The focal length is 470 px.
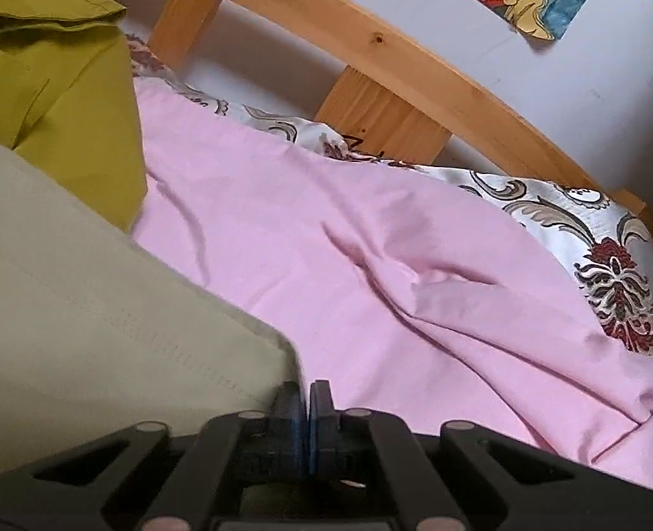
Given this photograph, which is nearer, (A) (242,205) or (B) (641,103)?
(A) (242,205)

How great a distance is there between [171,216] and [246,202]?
0.048 metres

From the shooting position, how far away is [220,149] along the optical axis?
294mm

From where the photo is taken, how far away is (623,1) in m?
0.386

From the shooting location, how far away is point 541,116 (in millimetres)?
458

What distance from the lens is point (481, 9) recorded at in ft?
1.377

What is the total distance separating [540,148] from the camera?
407mm

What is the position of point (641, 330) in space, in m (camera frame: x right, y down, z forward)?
(0.213, 0.041, 0.259)

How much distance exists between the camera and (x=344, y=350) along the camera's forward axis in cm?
22.0

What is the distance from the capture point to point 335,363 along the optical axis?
0.703ft

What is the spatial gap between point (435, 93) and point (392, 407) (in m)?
0.304

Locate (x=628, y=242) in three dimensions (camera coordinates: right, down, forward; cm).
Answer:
(22.6, -1.9, 29.6)

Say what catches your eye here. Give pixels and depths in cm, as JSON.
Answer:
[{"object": "sheet", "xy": [393, 272], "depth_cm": 25.9}]

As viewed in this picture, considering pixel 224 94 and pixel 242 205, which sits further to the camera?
pixel 224 94

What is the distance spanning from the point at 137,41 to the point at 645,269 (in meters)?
0.479

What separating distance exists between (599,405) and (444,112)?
29.4 centimetres

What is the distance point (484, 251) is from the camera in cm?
26.1

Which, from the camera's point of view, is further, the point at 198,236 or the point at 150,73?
the point at 150,73
